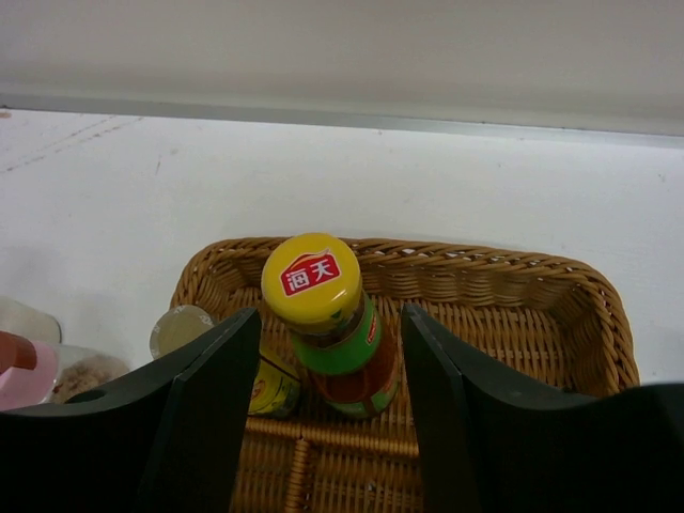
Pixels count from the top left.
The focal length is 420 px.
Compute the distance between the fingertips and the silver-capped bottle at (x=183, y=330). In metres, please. 0.068 meters
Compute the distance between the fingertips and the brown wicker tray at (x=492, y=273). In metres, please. 0.168 meters
